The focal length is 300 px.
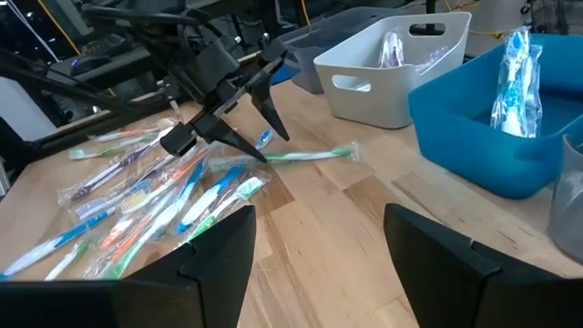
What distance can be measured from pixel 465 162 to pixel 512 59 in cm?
13.3

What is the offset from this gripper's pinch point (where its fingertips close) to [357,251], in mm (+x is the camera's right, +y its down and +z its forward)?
(38, 51, 125)

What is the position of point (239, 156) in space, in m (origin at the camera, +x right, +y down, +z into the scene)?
(-0.076, -0.010, 0.386)

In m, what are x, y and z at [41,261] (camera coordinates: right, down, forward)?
(-0.283, 0.108, 0.322)

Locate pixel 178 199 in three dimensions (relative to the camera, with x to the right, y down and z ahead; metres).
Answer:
(-0.142, 0.042, 0.350)

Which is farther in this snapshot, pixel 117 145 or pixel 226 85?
pixel 117 145

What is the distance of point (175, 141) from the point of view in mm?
312

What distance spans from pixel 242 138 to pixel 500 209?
259 millimetres

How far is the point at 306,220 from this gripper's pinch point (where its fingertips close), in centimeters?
17.0

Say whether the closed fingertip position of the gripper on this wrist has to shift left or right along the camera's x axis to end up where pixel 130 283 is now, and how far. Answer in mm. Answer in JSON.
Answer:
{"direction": "left", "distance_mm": 32}

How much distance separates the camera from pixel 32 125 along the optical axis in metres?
2.752

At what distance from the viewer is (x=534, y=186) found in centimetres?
22.7

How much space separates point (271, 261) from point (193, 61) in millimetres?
207

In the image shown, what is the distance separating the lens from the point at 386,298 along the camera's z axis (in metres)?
0.198

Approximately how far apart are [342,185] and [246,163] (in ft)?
0.449

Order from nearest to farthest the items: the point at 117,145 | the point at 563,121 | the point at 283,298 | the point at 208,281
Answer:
the point at 208,281
the point at 283,298
the point at 563,121
the point at 117,145

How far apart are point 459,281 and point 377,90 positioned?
298 mm

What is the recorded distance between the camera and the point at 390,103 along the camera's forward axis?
339 millimetres

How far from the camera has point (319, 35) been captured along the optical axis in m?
0.678

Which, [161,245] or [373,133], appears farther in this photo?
[373,133]

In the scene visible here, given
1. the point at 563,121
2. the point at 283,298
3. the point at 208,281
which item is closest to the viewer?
the point at 208,281

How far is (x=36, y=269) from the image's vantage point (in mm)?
314

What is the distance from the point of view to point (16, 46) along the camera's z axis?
9.261 feet

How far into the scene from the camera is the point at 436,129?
0.879 feet

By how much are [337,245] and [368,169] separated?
0.337ft

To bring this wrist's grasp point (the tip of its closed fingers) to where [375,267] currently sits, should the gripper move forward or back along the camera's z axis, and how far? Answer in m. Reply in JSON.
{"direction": "forward", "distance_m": 0.110}

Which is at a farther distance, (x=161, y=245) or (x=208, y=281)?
(x=161, y=245)
